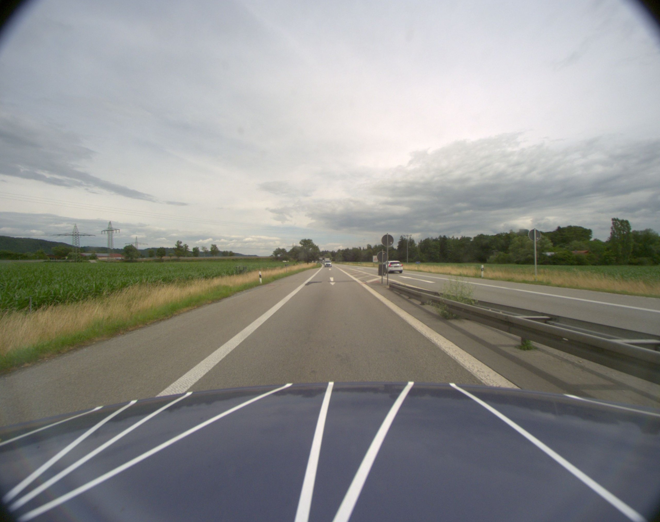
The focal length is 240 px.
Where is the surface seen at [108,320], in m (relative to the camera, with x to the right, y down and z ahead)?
(-8.58, 2.31, 9.18)

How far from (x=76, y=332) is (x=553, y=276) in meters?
41.3

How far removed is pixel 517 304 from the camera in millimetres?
8295

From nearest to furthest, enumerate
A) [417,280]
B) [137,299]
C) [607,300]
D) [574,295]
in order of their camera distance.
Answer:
1. [607,300]
2. [574,295]
3. [137,299]
4. [417,280]

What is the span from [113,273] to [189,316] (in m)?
27.6

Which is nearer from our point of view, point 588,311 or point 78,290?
point 588,311

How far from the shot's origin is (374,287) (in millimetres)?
14579

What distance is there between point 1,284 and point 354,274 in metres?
28.8

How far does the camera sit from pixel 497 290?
1185 centimetres

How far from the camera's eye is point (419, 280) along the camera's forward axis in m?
17.8

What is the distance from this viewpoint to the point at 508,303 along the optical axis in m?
8.59

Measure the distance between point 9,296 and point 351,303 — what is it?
56.5 feet

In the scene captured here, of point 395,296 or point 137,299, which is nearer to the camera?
point 395,296

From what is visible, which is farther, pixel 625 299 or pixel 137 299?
pixel 137 299

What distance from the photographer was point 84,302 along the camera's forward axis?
1233 centimetres

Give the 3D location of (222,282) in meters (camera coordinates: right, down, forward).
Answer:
(-9.80, 1.95, 21.48)

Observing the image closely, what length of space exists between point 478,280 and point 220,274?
2670cm

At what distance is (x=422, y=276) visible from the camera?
22.0m

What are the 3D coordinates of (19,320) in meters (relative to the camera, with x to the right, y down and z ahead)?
(-11.04, 2.13, 8.44)

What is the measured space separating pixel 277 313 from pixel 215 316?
197cm

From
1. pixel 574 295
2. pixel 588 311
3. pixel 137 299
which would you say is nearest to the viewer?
pixel 588 311

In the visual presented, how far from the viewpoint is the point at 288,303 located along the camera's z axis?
953 centimetres

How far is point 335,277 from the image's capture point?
2446 centimetres
